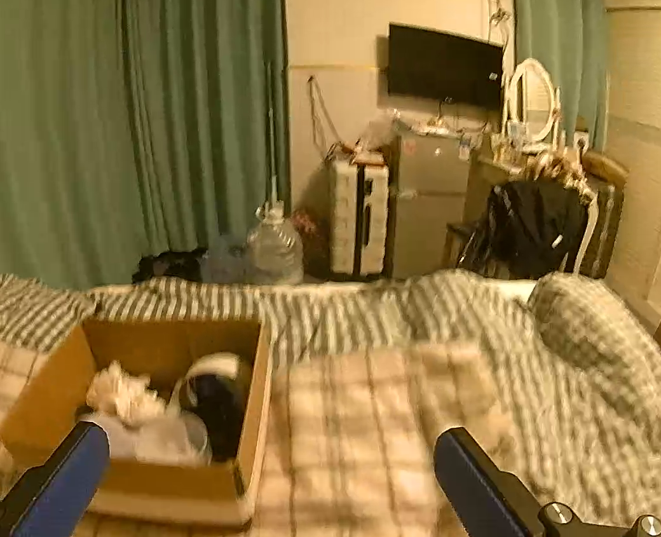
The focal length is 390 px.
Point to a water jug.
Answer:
(273, 249)

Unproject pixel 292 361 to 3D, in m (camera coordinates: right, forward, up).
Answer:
(-0.045, 0.471, -0.113)

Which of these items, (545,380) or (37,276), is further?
(37,276)

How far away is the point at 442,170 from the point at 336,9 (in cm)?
109.1

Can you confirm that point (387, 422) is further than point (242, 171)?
No

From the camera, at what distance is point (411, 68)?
2011 millimetres

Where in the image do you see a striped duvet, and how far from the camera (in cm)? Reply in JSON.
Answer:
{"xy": [400, 300], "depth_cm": 56.8}

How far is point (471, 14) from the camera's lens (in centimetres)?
193.6

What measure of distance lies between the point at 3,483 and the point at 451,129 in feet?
7.821

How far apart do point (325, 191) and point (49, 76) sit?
1.613 m

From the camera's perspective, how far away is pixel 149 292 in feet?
1.875

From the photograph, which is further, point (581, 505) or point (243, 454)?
point (581, 505)

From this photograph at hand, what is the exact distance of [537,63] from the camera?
6.506 feet

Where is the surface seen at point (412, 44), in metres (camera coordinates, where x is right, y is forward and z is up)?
(0.500, 1.941, 1.271)

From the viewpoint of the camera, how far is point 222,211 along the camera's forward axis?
7.627 feet

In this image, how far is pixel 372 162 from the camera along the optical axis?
1883 mm

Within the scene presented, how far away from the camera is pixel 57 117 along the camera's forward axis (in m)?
1.199

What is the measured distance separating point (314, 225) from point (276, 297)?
1.519 metres

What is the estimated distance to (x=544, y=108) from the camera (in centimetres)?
210.3
